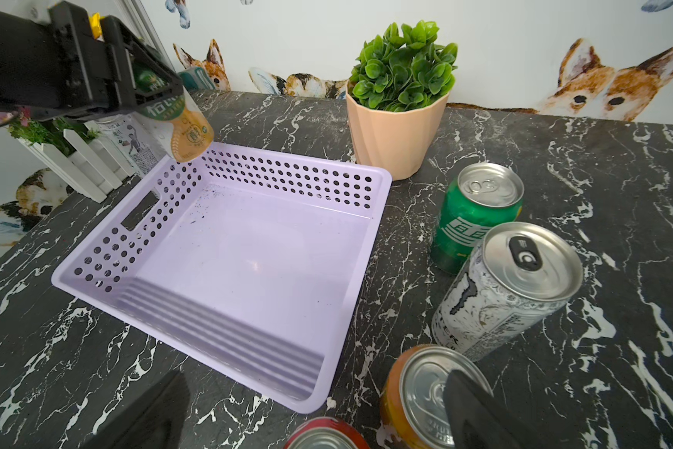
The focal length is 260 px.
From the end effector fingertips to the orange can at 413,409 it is 9.7 centimetres.
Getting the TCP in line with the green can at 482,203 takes 14.8 centimetres to the right and 0.8 centimetres up.
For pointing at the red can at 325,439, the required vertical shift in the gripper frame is down.
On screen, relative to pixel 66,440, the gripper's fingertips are higher.
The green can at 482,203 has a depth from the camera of 23.2 centimetres.
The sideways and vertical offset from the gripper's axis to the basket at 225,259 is 13.6 centimetres to the left and 11.2 centimetres down.
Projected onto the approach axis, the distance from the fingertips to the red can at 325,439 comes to 2.5 centimetres.
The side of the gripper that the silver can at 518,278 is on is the right.
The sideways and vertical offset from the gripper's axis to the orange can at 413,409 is 5.8 centimetres to the right and 7.0 centimetres down.
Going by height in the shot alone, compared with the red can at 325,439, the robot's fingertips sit higher.
